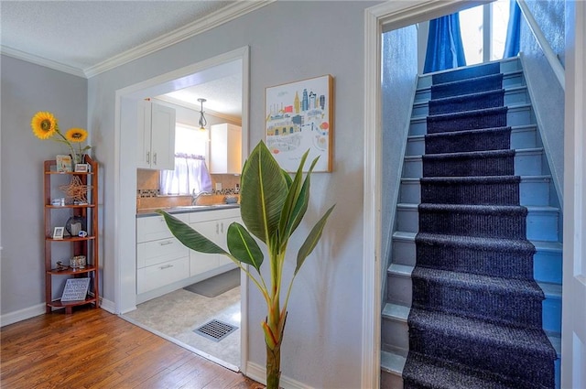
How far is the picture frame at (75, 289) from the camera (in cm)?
278.9
